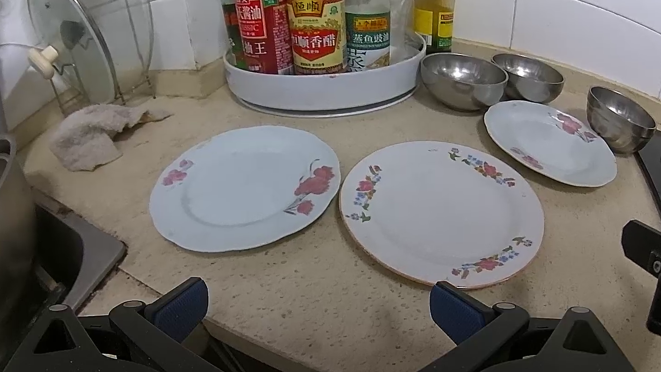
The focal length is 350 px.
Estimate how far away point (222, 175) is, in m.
0.319
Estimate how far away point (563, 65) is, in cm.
45.1
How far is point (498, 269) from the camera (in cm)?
21.2
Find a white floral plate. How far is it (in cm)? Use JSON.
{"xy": [246, 188], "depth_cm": 30.4}
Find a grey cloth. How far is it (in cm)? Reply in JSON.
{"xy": [82, 144], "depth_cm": 37.0}
